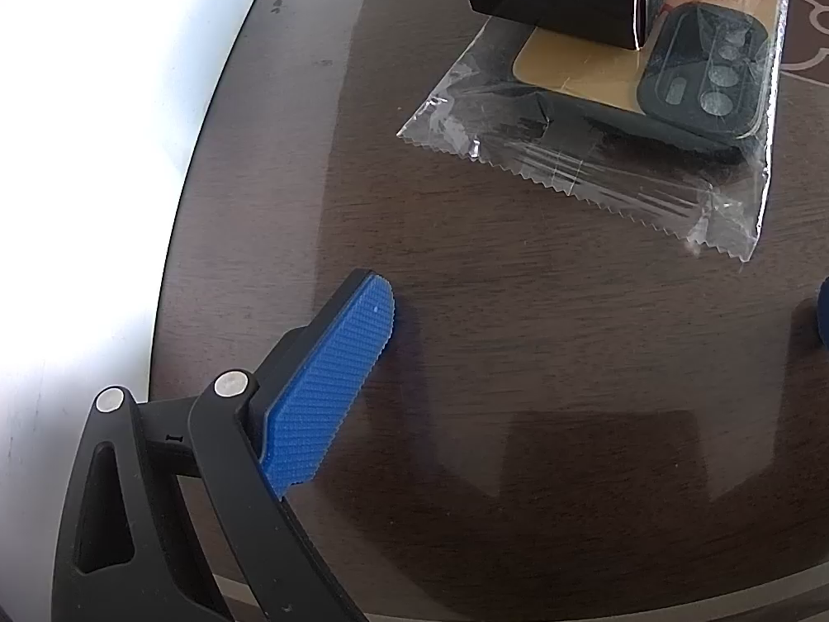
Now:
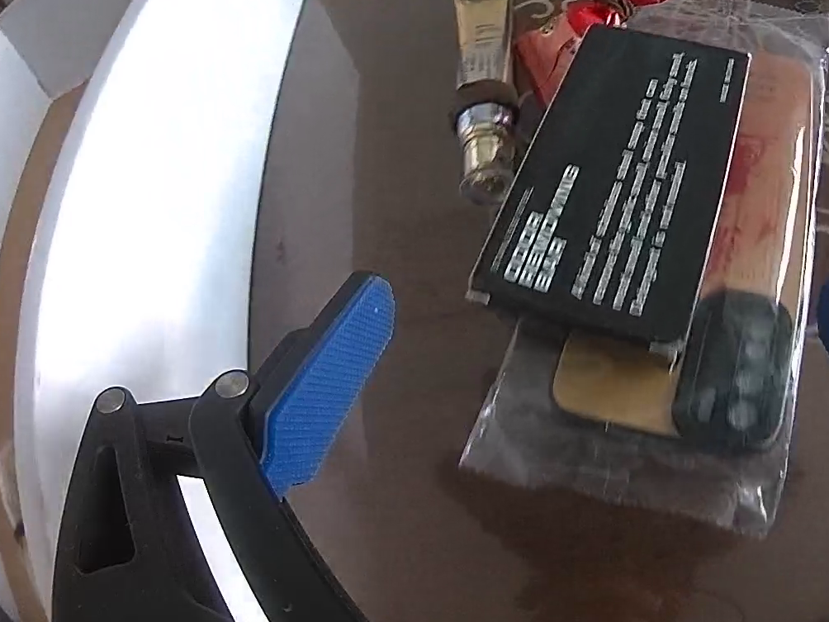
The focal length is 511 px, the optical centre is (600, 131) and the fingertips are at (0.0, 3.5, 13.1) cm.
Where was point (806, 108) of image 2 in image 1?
out of view
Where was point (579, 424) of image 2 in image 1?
[530, 91]
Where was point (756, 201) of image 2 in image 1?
out of view
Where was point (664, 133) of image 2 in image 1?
out of view
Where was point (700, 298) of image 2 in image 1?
[672, 6]
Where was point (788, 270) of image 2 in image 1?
out of view
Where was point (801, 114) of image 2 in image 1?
out of view
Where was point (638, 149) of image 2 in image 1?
out of view
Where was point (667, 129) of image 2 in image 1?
out of view
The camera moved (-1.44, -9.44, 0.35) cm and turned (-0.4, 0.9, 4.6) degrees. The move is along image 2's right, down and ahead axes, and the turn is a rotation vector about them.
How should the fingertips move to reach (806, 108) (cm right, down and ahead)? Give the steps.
In image 1: out of view, so can't triangulate
Estimated depth ~ 19.2 cm
Right of the camera ~ 8.2 cm
Down from the camera ~ -0.9 cm
From the fingertips = (right, down, depth) - fingertips = (8.2, -0.9, 19.2) - (0.0, 3.5, 13.1) = (8.2, -4.4, 6.1) cm
Between the fingers? no
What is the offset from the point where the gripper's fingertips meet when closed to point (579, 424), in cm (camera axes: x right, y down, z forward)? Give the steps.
In image 1: (530, 91)
Lens distortion: too large to triangulate
Estimated depth ~ 13.6 cm
Right of the camera ~ -0.6 cm
Down from the camera ~ 8.8 cm
From the fingertips = (right, down, depth) - fingertips = (-0.6, 8.8, 13.6) - (0.0, 3.5, 13.1) = (-0.6, 5.3, 0.5) cm
Between the fingers? no
